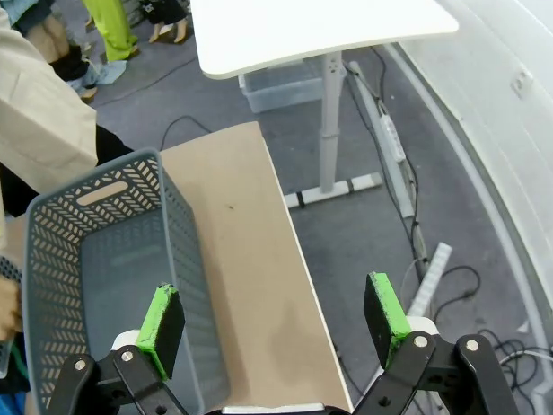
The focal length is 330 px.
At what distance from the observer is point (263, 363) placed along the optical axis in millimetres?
363

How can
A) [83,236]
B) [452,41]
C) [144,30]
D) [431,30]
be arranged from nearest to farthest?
[83,236], [431,30], [452,41], [144,30]

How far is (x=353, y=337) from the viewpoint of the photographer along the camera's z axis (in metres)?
1.181

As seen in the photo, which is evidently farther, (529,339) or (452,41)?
(452,41)

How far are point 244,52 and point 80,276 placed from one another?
50.5 cm

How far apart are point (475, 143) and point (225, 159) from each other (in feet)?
4.466

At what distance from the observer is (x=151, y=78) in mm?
1938

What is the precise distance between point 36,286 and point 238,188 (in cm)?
31.4

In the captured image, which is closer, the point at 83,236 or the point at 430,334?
the point at 430,334

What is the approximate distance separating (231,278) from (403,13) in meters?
0.675

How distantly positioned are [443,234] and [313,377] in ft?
3.848

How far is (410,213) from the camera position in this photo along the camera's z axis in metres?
1.350

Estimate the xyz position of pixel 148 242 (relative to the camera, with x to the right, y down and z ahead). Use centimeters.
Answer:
(-18.5, 4.9, 44.7)

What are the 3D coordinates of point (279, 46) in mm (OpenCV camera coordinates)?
(5, -321, 598)

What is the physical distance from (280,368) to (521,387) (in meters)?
1.308

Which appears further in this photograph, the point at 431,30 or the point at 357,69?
the point at 357,69

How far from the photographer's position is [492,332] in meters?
1.082

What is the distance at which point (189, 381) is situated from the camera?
1.196 feet

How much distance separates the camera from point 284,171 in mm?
1523

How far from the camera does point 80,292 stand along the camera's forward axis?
0.420 meters

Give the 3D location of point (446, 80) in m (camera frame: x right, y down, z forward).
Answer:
(0.853, -0.646, 1.408)

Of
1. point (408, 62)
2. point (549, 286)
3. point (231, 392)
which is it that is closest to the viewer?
point (231, 392)

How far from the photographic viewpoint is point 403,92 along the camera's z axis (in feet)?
5.393
